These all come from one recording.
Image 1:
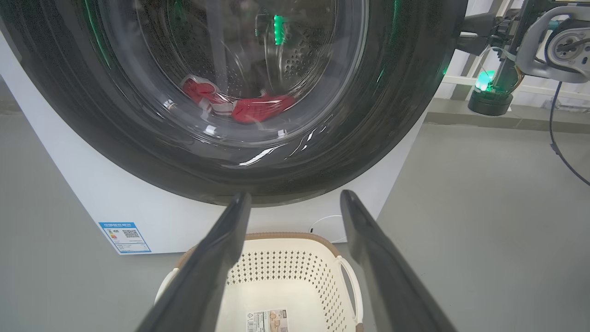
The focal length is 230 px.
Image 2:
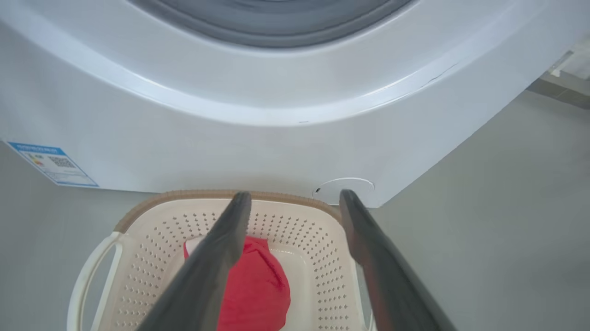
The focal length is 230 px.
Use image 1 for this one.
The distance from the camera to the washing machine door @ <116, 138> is 10.9 inches.
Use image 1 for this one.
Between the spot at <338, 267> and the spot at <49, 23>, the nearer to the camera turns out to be the spot at <49, 23>.
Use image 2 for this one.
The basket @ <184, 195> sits 11.4 inches from the camera.
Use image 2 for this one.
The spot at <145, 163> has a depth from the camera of 12.5 inches.
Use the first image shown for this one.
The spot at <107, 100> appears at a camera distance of 10.2 inches.
